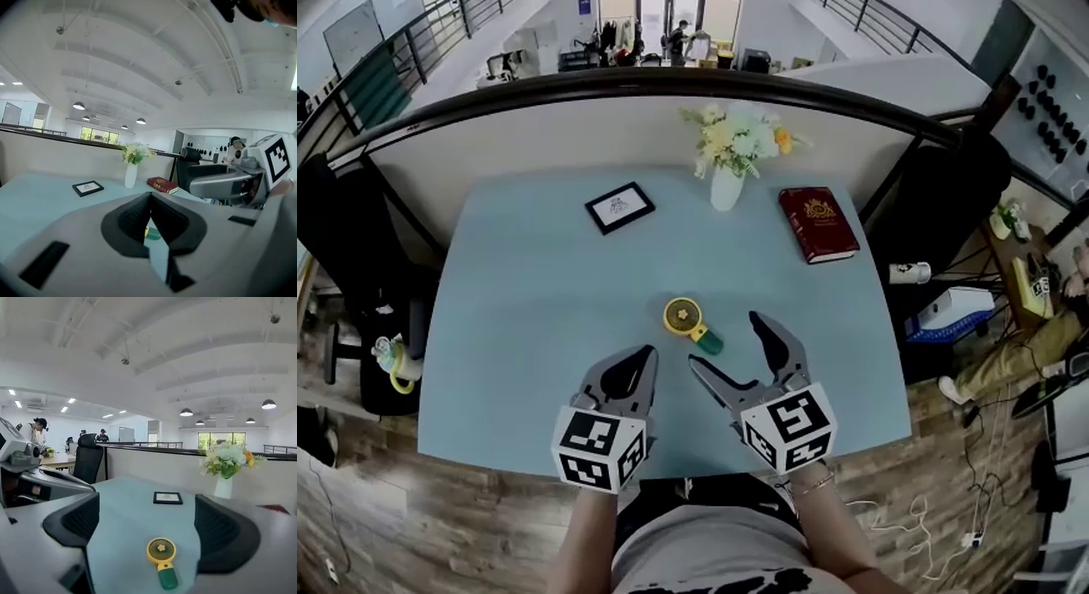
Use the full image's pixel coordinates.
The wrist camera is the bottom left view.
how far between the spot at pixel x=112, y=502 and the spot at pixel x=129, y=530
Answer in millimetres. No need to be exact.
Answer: I get 206 mm.
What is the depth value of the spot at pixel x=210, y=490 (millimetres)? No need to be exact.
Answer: That's 568 mm.
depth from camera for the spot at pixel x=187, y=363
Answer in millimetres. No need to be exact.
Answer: It's about 2915 mm away.
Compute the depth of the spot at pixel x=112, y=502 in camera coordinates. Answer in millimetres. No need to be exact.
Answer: I'd estimate 495 mm.
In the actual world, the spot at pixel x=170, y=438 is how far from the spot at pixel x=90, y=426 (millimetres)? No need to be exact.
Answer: It's about 4401 mm.
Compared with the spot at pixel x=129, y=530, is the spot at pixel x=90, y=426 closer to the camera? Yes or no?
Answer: No
